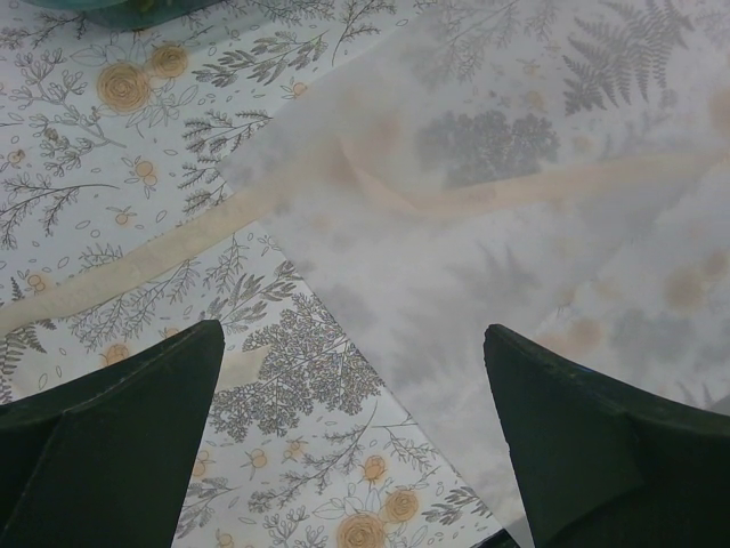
Question: How wide is the rose at (122, 86) from the gripper's point of view? No need to be exact. Tell me briefly.
Answer: The rose at (122, 86) measures 0.04 m across.

Question: From where this photo was taken, how far away is the translucent paper? No need to be exact. Tell me briefly.
Answer: The distance from the camera to the translucent paper is 0.39 m.

